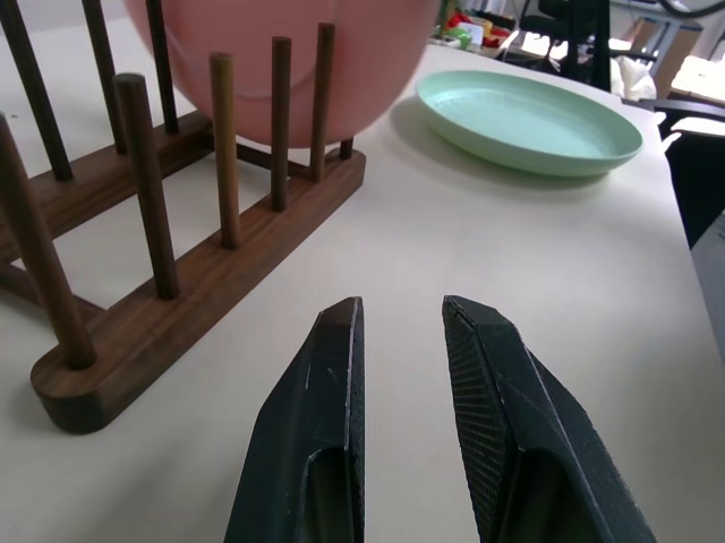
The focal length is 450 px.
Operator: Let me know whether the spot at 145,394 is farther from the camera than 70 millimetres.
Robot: Yes.
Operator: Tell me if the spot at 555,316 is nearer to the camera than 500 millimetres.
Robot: Yes.
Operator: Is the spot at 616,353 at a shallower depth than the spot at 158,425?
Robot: No.
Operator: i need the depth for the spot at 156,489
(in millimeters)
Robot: 132 millimetres.
